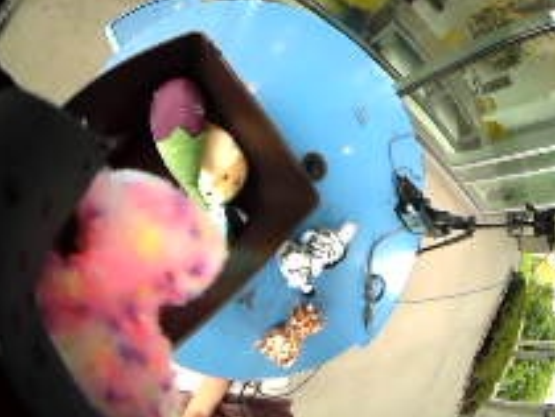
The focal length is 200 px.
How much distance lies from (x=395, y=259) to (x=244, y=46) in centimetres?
76.2

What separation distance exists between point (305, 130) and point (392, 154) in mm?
307

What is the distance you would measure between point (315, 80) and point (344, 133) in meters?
0.175

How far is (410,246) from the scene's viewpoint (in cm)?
56.4

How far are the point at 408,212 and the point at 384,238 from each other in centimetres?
10.4

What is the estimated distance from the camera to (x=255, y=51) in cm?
43.3

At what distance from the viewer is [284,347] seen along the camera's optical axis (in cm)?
40.5

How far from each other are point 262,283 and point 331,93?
52.7 centimetres

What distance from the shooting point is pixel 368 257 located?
51.5cm

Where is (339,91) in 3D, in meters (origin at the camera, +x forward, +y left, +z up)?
(0.497, -0.174, 0.342)

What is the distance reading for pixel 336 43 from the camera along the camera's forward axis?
0.505 meters

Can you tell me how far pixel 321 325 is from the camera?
17.75 inches

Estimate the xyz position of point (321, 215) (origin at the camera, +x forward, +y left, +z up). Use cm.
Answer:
(47.5, -10.4, -1.7)

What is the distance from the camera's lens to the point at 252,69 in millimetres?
431

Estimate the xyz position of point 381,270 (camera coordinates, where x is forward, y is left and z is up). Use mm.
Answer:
(528, -296, -192)

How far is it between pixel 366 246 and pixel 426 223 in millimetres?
179

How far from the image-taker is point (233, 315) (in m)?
0.426

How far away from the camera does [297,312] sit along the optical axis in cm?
44.5
